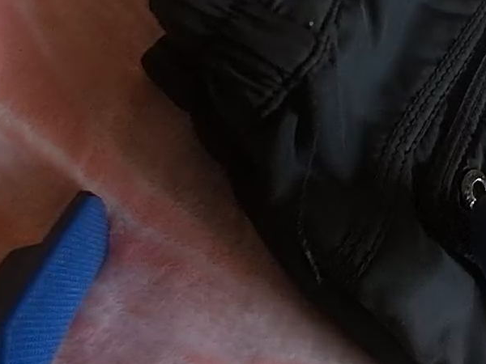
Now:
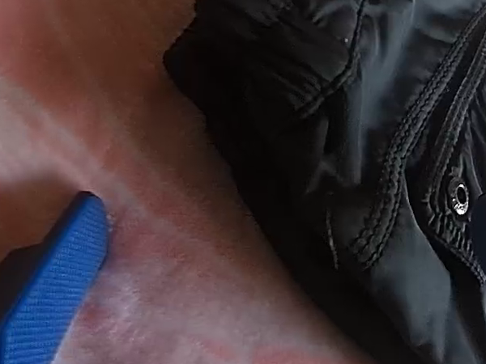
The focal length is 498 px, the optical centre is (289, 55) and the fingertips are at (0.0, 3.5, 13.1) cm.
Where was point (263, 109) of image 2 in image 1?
[226, 108]
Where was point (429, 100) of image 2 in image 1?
[442, 82]
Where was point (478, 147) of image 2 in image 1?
out of view
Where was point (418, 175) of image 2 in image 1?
[428, 170]
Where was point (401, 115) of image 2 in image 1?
[406, 102]
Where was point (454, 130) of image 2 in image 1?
[472, 115]
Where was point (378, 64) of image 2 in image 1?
[370, 47]
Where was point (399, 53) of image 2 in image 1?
[403, 33]
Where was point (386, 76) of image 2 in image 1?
[386, 60]
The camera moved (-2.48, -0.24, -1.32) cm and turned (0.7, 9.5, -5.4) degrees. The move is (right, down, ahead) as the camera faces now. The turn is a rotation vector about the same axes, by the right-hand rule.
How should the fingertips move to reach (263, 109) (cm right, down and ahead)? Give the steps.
Same point in image 1: (226, 108)
Lens distortion: small
With the camera's turn undone = (226, 108) rotated by (-0.7, -9.5, 5.4) degrees = (134, 106)
Parallax in x = 134 - 263 = -129 px
Pixels from centre = 134 - 289 = -155 px
Depth = (focal length * move right - pixels from centre * move ahead) / parallax = (498 * (-2.48) - (-155) * (-1.32)) / (-129) = (-1235.04 - 204.6) / (-129) = -1439.64 / (-129) = 11.2 cm
Right of the camera = (x - centre x) * depth / focal length = (263 - 289) * 11.2 / 498 = -0.6 cm
Down from the camera = (y - centre y) * depth / focal length = (109 - 55) * 11.2 / 498 = 1.2 cm
From the fingertips = (right, down, depth) - fingertips = (-0.6, 1.2, 11.2) - (0.0, 3.5, 13.1) = (-0.6, -2.3, -1.9) cm
Would closing now pinch that exact spot? no
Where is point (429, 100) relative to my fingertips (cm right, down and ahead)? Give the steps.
Same point in image 1: (442, 82)
Lens distortion: small
With the camera's turn undone = (442, 82) rotated by (-0.7, -9.5, 5.4) degrees = (352, 97)
Parallax in x = 352 - 429 = -77 px
Pixels from centre = 352 - 289 = 63 px
Depth = (focal length * move right - pixels from centre * move ahead) / parallax = (498 * (-2.48) - 63 * (-1.32)) / (-77) = (-1235.04 - (-83.16)) / (-77) = -1151.88 / (-77) = 15.0 cm
Right of the camera: about 4.4 cm
Down from the camera: about 1.4 cm
From the fingertips = (right, down, depth) - fingertips = (4.4, 1.4, 15.0) - (0.0, 3.5, 13.1) = (4.4, -2.1, 1.9) cm
Would closing now pinch that exact spot? no
